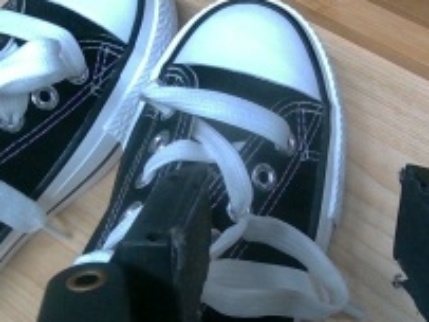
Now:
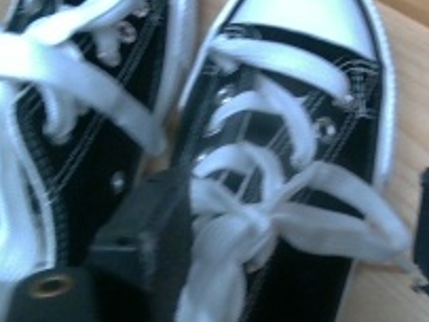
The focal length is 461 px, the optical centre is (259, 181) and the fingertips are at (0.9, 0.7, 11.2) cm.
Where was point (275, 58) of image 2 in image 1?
[211, 104]
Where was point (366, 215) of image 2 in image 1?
[308, 267]
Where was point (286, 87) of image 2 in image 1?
[223, 134]
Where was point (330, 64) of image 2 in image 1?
[271, 108]
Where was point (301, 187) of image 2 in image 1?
[235, 240]
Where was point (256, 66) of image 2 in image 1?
[191, 113]
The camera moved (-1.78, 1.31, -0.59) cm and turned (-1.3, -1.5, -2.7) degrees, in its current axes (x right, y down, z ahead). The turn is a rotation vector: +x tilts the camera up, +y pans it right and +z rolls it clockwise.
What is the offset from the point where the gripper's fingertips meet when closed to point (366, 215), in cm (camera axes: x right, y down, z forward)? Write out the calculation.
In image 1: (308, 267)
Lens distortion: small
Without the rotation = (308, 267) rotated by (1.3, 1.5, 2.7) degrees = (316, 259)
Shift in x = 316 - 366 = -50 px
Pixels from centre = 316 - 259 = 57 px
Depth = (focal length × move right - pixels from centre × move ahead) / shift = (461 × (-1.78) - 57 × (-0.59)) / (-50) = (-820.58 - (-33.63)) / (-50) = -786.95 / (-50) = 15.7 cm
Right of the camera = (x - centre x) × depth / focal length = (366 - 259) × 15.7 / 461 = 3.6 cm
Down from the camera = (y - centre y) × depth / focal length = (215 - 181) × 15.7 / 461 = 1.2 cm
Offset = (right, down, depth) - fingertips = (3.6, 1.2, 15.7) - (0.9, 0.7, 11.2) = (2.7, 0.5, 4.5) cm
Between the fingers? no
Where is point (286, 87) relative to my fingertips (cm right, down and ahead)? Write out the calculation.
In image 1: (223, 134)
Lens distortion: small
Without the rotation = (223, 134) rotated by (1.3, 1.5, 2.7) degrees = (238, 122)
Shift in x = 238 - 286 = -48 px
Pixels from centre = 238 - 259 = -21 px
Depth = (focal length × move right - pixels from centre × move ahead) / shift = (461 × (-1.78) - (-21) × (-0.59)) / (-48) = (-820.58 - 12.39) / (-48) = -832.97 / (-48) = 17.4 cm
Right of the camera = (x - centre x) × depth / focal length = (286 - 259) × 17.4 / 461 = 1.0 cm
Down from the camera = (y - centre y) × depth / focal length = (87 - 181) × 17.4 / 461 = -3.5 cm
Offset = (right, down, depth) - fingertips = (1.0, -3.5, 17.4) - (0.9, 0.7, 11.2) = (0.1, -4.2, 6.2) cm
Between the fingers? no
